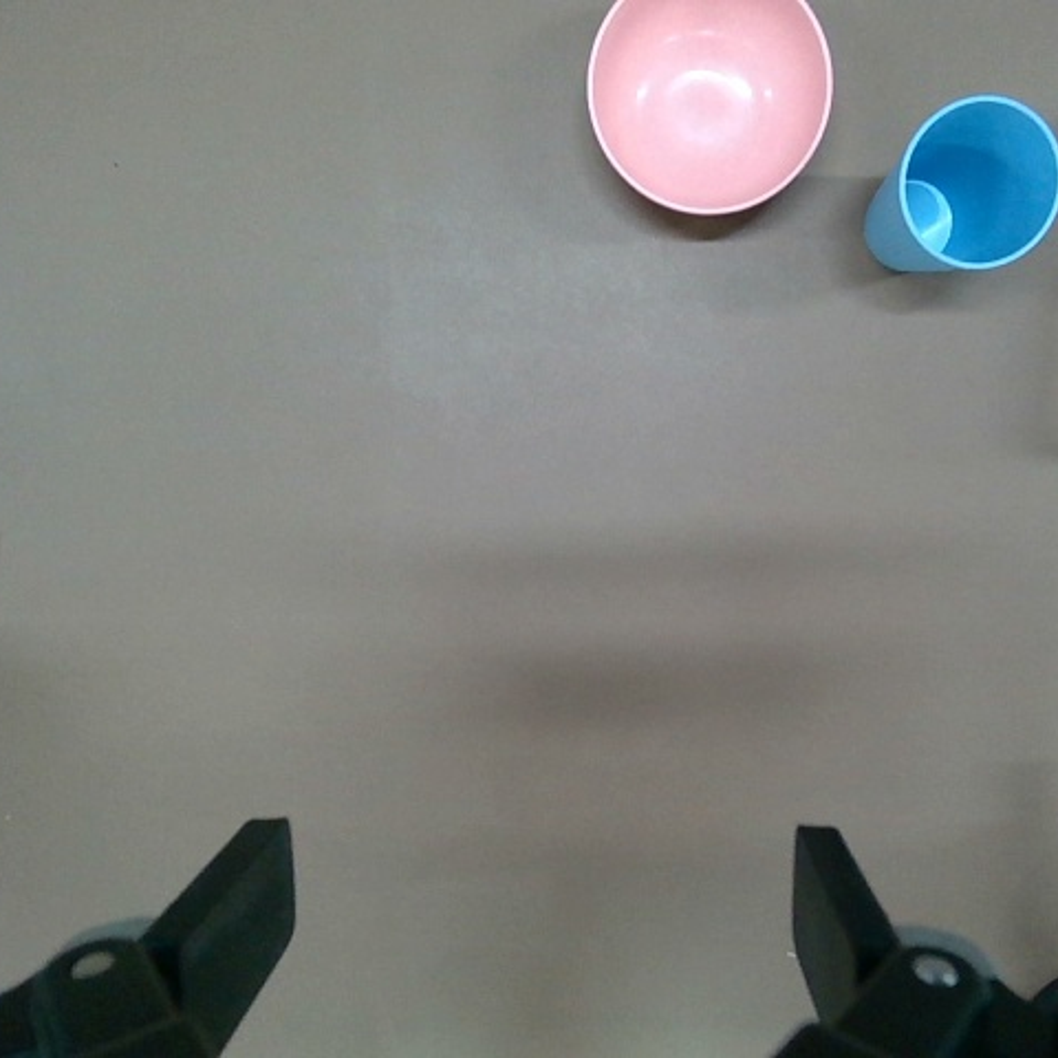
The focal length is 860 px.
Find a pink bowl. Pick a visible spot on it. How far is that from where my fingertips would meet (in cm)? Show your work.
Where the fingertips would meet: at (551, 843), depth ≈ 16.4 cm
Pink bowl: at (706, 89), depth ≈ 50.7 cm
Ahead = object depth − fingertip depth = 50.7 − 16.4 = 34.3 cm
Right of the fingertips ≈ 7.0 cm
Down from the fingertips ≈ -32.5 cm
Straight-line distance = √(ahead² + right² + down²) = √(34.3² + 7.0² + (-32.5)²) = 47.8 cm
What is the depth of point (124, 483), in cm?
55.3
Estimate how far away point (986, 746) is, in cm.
58.4
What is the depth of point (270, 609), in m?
0.566
